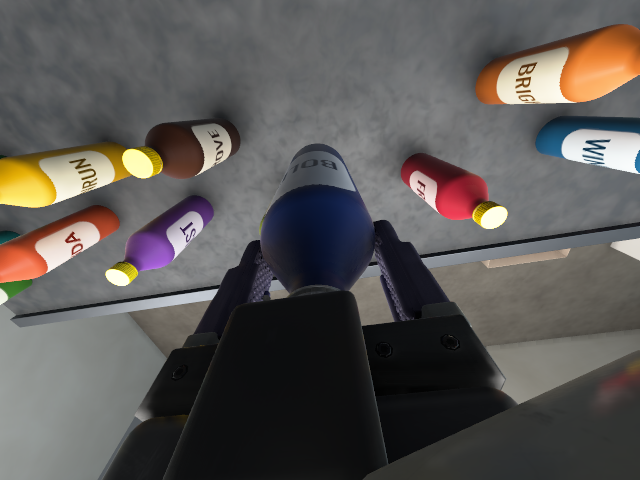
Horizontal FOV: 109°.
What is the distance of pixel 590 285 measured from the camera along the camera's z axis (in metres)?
1.739

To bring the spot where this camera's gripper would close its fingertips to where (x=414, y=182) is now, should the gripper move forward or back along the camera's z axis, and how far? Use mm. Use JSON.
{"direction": "forward", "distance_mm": 275}

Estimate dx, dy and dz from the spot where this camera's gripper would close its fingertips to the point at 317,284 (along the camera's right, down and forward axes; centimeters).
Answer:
(-0.1, 1.3, -6.5)

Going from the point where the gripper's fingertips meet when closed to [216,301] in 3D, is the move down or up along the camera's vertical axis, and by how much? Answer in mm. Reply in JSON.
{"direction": "down", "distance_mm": 24}

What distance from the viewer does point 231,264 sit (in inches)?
25.08

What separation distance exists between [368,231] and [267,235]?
5.7 centimetres

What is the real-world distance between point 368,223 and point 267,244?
5.9 cm

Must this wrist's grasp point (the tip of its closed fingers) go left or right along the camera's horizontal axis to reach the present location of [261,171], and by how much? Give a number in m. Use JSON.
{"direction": "left", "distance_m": 0.131}

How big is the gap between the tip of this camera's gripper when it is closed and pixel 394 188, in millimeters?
430

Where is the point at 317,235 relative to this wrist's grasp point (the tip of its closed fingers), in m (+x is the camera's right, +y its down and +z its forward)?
(-0.001, -0.007, -0.048)

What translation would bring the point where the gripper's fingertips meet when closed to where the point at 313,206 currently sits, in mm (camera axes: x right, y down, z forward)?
(-4, -23, -40)

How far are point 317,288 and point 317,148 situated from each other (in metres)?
0.198

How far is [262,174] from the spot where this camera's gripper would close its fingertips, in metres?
0.408

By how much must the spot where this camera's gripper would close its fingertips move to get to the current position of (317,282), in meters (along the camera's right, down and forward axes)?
(-0.001, 0.012, -0.064)

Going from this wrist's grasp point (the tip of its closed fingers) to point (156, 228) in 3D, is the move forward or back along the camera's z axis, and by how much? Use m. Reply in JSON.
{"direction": "forward", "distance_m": 0.231}

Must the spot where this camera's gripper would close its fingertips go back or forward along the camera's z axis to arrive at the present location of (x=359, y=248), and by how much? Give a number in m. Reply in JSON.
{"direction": "back", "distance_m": 0.039}

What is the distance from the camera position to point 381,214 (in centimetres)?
56.4

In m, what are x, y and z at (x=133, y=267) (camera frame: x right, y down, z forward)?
(-0.279, 0.041, 0.340)

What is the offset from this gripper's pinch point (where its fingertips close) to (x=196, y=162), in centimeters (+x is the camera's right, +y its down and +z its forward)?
(-17.0, -11.2, 15.4)

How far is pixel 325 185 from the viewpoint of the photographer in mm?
131
